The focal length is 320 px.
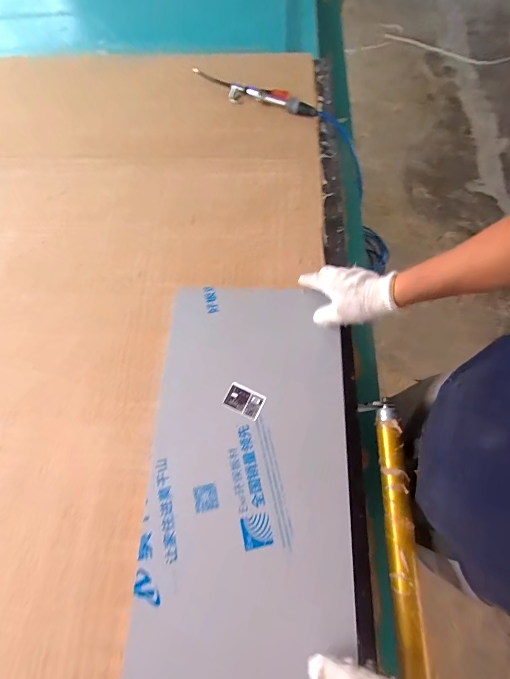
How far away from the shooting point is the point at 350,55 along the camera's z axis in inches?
55.35

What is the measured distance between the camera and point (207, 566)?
43.7 centimetres

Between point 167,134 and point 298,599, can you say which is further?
point 167,134

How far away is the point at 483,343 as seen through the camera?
1321mm

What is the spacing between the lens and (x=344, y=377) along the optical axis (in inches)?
21.05

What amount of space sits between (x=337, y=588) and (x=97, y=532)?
14.09 inches

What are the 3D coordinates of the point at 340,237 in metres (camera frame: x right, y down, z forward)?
(0.171, -0.202, 0.628)

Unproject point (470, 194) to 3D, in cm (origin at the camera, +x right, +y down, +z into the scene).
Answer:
(100.9, -67.9, 147.9)

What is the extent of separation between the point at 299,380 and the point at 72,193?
60.6 cm

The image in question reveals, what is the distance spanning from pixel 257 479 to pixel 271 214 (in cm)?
49.7

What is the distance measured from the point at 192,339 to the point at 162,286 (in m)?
0.127

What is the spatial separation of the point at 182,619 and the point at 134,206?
702 mm

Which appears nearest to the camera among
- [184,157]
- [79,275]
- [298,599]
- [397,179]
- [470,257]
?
[470,257]

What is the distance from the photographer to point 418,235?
1.514 metres

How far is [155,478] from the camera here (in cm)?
47.2

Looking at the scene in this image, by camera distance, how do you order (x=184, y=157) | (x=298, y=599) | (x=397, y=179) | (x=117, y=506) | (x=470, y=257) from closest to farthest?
1. (x=470, y=257)
2. (x=298, y=599)
3. (x=117, y=506)
4. (x=184, y=157)
5. (x=397, y=179)

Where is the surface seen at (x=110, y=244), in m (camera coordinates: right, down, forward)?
(-0.288, -0.189, 0.630)

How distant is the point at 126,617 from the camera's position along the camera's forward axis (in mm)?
432

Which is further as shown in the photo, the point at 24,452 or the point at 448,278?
the point at 24,452

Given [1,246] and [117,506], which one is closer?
[117,506]

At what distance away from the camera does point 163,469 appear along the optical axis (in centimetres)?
47.6

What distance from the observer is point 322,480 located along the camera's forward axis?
526 millimetres

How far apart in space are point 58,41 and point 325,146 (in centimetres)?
83.8
